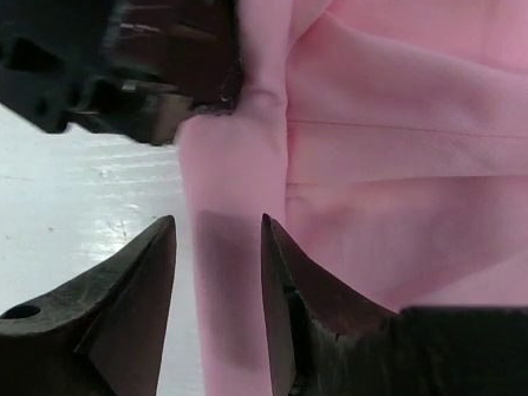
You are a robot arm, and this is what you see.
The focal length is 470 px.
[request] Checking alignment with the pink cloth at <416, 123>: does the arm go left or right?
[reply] right
